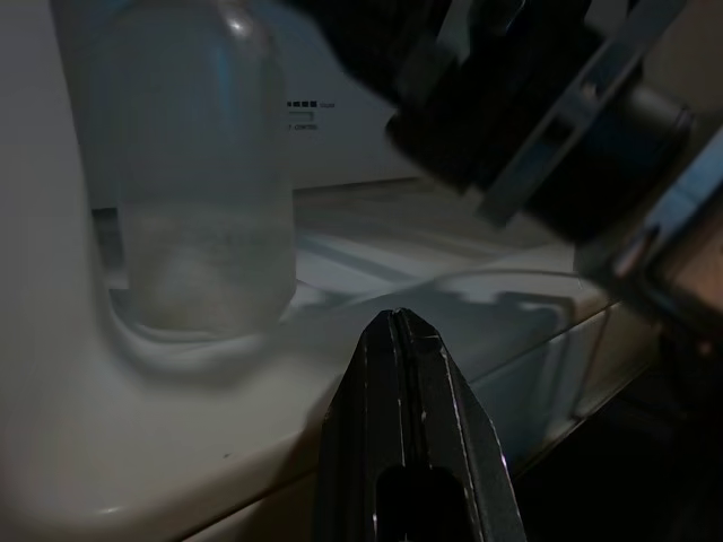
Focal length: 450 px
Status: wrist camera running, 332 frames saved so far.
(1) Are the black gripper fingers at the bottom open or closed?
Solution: They look closed, with their tips together.
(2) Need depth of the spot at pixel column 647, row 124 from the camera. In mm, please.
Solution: It's 106 mm away.
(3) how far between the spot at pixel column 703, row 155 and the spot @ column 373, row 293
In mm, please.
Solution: Just about 109 mm.
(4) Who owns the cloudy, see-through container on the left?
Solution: I can't tell from the photo who owns it.
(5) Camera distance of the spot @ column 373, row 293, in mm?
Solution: 174 mm or so.
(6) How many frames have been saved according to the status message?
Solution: 332 frames
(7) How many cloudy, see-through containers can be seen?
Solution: There is one, on the left side.
